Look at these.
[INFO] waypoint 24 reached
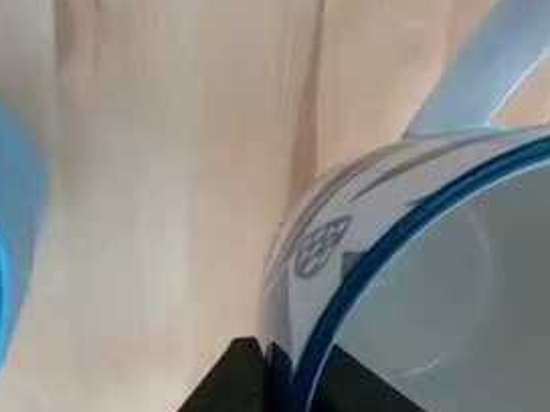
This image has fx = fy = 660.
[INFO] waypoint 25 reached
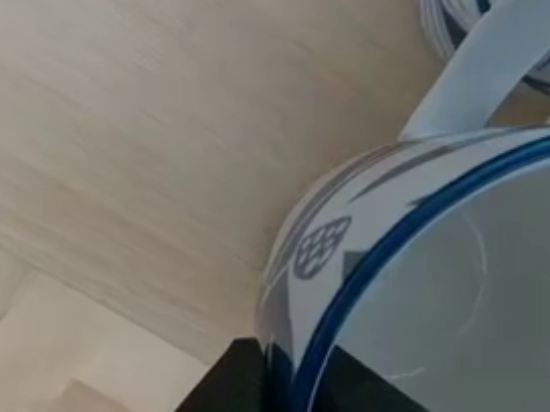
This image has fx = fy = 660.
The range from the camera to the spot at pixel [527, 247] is 14.9 centimetres.
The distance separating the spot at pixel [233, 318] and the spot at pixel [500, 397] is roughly 8.5 centimetres.
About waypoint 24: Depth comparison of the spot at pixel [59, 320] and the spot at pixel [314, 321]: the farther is the spot at pixel [59, 320].
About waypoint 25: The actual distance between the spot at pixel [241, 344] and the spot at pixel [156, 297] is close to 9.8 centimetres.
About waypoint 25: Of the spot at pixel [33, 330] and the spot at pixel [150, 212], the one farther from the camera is the spot at pixel [33, 330].
